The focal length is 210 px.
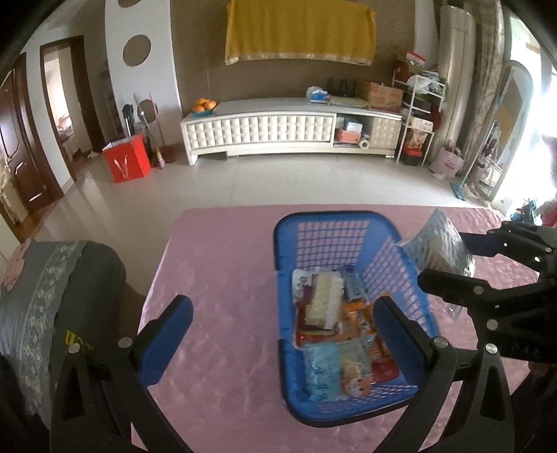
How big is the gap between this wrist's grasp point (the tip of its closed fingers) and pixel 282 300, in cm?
9.6

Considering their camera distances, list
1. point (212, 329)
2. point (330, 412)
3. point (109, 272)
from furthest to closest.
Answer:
1. point (109, 272)
2. point (212, 329)
3. point (330, 412)

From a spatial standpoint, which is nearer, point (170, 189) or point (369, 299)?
point (369, 299)

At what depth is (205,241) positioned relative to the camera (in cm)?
44.0

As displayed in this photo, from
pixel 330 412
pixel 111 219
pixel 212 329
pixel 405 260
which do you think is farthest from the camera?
pixel 111 219

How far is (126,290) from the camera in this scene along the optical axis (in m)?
0.552

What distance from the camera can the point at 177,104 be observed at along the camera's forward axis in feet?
4.804

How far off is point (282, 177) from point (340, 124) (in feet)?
2.167

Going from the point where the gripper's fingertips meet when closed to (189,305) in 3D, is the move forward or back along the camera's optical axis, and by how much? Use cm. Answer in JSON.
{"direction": "back", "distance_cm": 2.8}

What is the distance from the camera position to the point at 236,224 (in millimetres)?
472

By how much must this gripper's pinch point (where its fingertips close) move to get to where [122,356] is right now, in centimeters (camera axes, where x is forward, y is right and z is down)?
(-7.8, -6.0, 1.1)

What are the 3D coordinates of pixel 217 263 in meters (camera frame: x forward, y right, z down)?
(0.400, -0.125, 0.059)

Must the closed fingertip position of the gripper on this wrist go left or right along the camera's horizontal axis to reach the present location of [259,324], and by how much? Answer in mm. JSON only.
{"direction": "left", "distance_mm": 36}

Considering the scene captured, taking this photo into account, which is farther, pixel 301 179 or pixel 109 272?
pixel 301 179

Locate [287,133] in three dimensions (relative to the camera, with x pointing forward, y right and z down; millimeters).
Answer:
(1477, 39, -752)

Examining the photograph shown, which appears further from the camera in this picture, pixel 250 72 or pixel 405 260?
pixel 250 72

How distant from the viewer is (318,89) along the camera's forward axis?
4.485ft

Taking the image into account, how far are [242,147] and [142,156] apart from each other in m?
0.890

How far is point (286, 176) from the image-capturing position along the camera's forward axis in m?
1.443

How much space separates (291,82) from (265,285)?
172.5 cm

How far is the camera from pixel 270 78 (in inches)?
55.56

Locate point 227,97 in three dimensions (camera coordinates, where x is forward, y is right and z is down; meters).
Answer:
(1.519, -0.466, -1.168)

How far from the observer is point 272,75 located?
139.2cm

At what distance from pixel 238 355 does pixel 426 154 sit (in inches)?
80.59

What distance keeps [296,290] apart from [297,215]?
0.431ft

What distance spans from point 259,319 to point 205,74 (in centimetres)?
188.3

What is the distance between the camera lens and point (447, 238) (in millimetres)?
124
